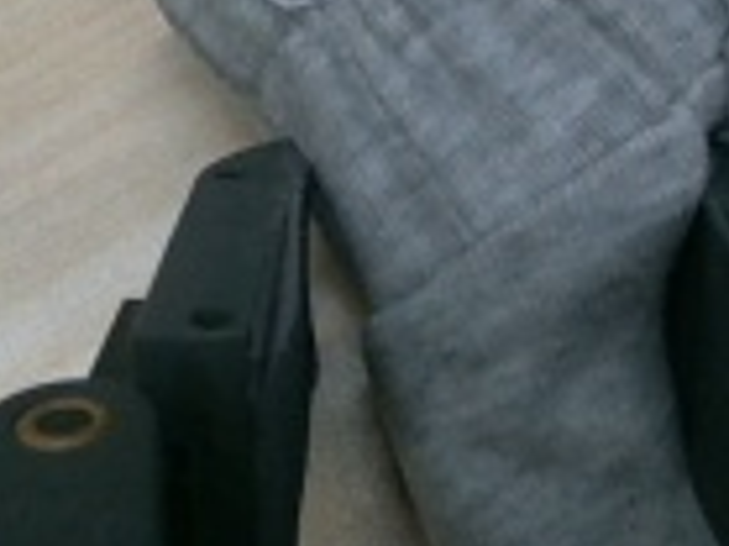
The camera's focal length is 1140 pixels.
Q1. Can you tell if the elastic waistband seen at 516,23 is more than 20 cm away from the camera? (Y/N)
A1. N.

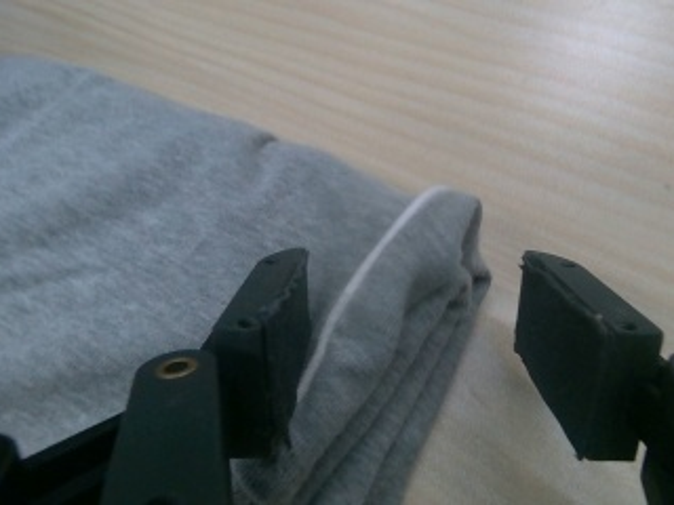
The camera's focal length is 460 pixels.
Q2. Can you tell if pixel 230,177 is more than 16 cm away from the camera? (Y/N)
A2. N.

